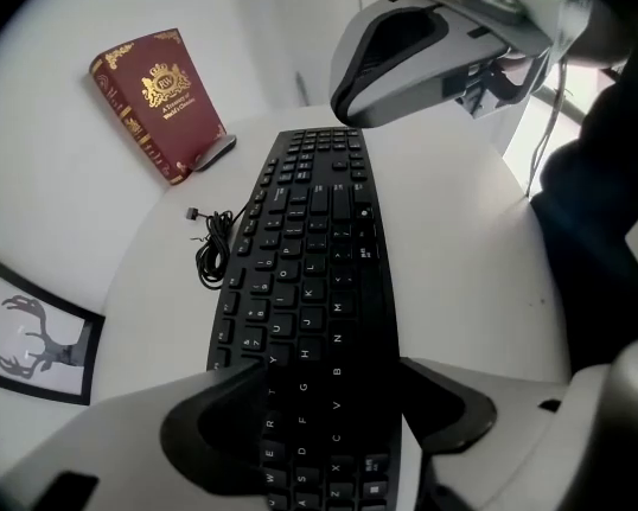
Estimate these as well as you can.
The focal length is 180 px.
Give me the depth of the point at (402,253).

0.145 m.

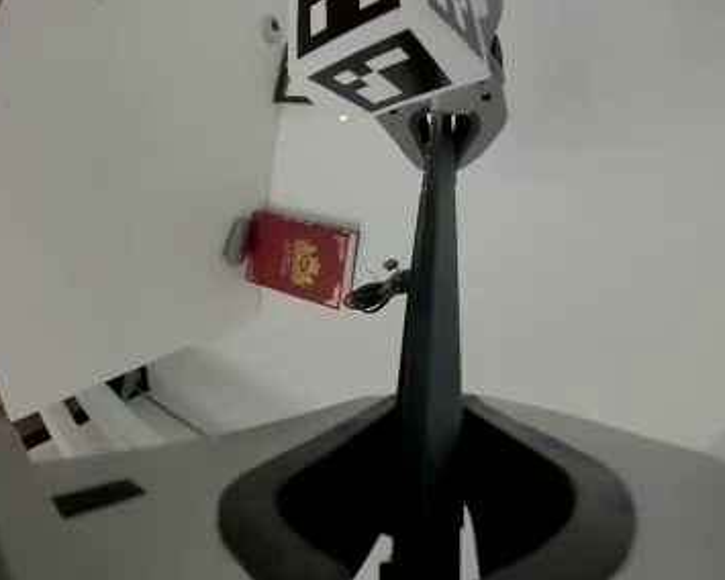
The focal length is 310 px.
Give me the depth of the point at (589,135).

0.426 m.

